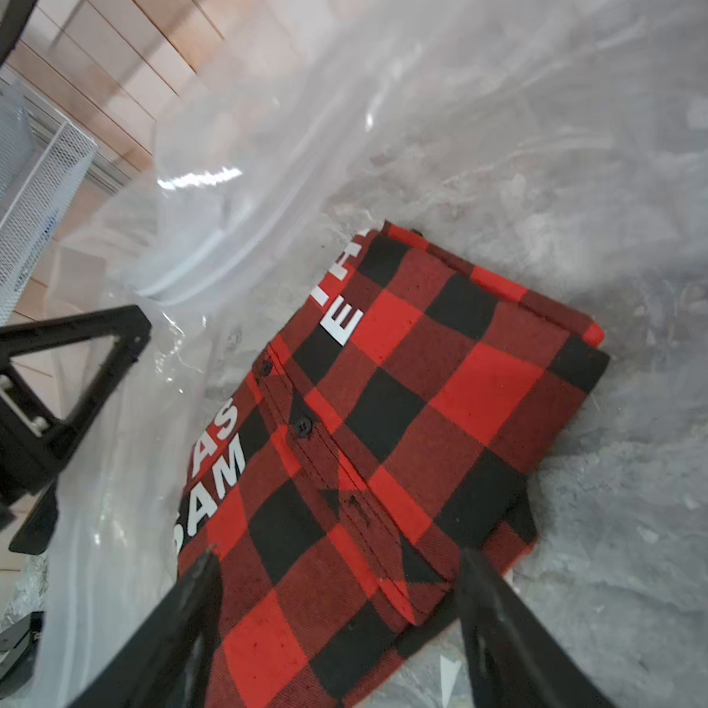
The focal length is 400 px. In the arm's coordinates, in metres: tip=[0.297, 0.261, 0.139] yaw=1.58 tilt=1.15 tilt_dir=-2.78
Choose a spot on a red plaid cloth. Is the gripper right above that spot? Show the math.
Red plaid cloth: at (366, 455)
Going straight down, the gripper lands at: (514, 598)
Offset right in the image: about -0.056 m
Offset up in the image: about 0.065 m
Image right, in the arm's axes = (cos(yaw), sin(yaw)) = (cos(1.58), sin(1.58)) = (-0.009, 1.000)
Image up, in the arm's axes = (-sin(yaw), cos(yaw)) = (-1.000, -0.009)
Move = offset right * image right + offset up * image up = -0.056 * (-0.009, 1.000) + 0.065 * (-1.000, -0.009) = (-0.064, -0.057) m
Target = tip + move = (0.297, 0.261) + (-0.064, -0.057) = (0.233, 0.204) m
Length of the move = sqrt((-0.064)^2 + (-0.057)^2) = 0.086 m
Lined up (within 0.02 m)? 0.086 >= 0.02, so no
